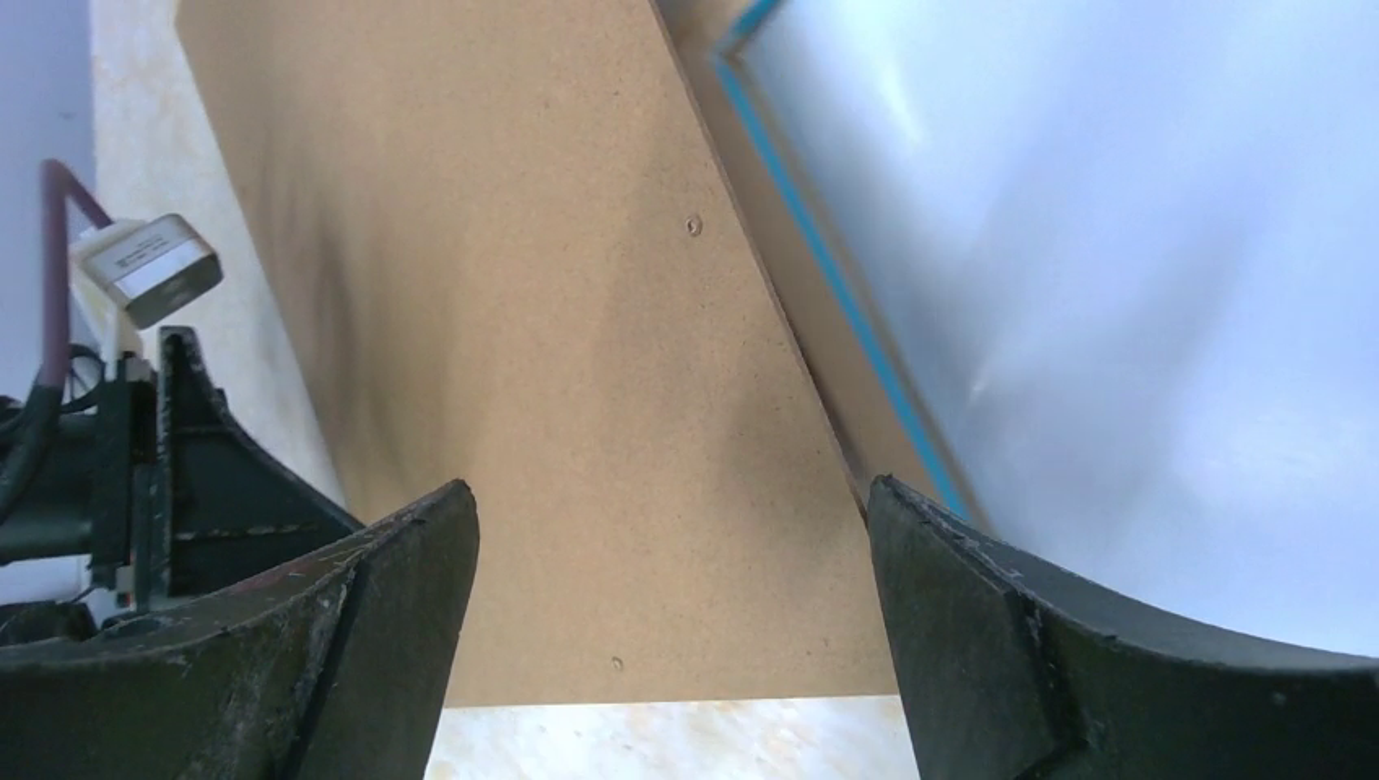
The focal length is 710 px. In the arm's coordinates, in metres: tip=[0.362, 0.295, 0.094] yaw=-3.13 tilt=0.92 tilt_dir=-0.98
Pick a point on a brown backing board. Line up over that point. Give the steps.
Brown backing board: at (543, 348)
Where the gripper would land: (777, 451)
Gap right in the picture ≈ -0.093 m
Gap up in the picture ≈ 0.023 m
Picture right, in the arm's axes = (cos(yaw), sin(yaw)) = (cos(-3.13), sin(-3.13)) = (-1.000, -0.012)
Picture up, in the arm's axes = (-sin(yaw), cos(yaw)) = (0.012, -1.000)
Move = gap right · picture right + gap up · picture up = -0.093 · (-1.000, -0.012) + 0.023 · (0.012, -1.000) = (0.093, -0.022) m
New position = tip + move = (0.362, 0.295) + (0.093, -0.022) = (0.455, 0.273) m
Length of the move = √(0.093² + (-0.022)²) = 0.096 m
Lined up before the move (within 0.02 m)? 0.096 ≥ 0.02, so no
